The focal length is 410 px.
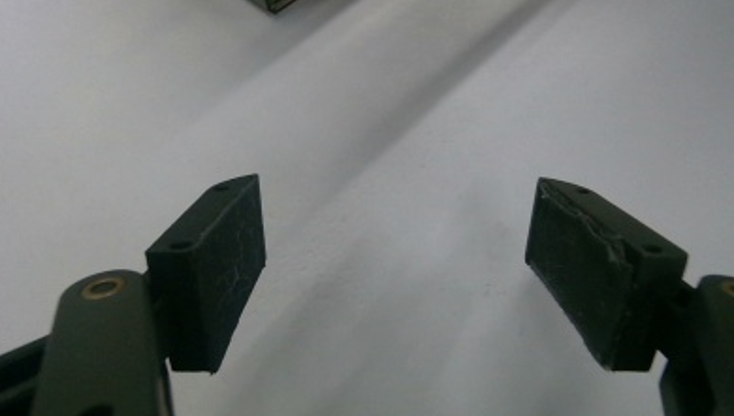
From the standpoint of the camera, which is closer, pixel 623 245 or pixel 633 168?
pixel 623 245

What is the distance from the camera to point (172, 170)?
15.8 cm

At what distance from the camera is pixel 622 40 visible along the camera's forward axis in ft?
0.54

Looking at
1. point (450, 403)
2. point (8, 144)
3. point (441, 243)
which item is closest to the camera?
point (450, 403)

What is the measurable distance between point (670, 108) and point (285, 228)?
0.14m

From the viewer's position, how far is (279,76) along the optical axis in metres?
0.18

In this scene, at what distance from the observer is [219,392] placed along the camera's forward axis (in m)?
0.12

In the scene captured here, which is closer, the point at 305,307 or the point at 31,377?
the point at 31,377

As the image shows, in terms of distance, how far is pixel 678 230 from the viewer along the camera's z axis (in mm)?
125

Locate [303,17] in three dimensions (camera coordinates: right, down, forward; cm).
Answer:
(-2.9, -8.9, 19.2)

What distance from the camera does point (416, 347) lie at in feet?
0.39

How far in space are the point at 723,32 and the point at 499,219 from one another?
0.12m

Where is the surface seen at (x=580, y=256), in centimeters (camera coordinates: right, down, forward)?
(4.3, 1.0, 8.2)

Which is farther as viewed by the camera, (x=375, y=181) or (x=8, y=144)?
(x=8, y=144)

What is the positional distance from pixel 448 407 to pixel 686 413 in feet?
0.20

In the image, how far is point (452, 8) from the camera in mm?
184

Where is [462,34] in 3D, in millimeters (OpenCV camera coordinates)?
(41, -74, 176)

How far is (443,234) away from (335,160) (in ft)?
0.16

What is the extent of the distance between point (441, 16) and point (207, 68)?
107mm

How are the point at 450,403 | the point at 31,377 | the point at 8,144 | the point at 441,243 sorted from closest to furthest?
1. the point at 31,377
2. the point at 450,403
3. the point at 441,243
4. the point at 8,144

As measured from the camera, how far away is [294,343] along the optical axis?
12.2 centimetres

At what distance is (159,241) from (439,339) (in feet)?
0.26

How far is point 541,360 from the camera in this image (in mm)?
112
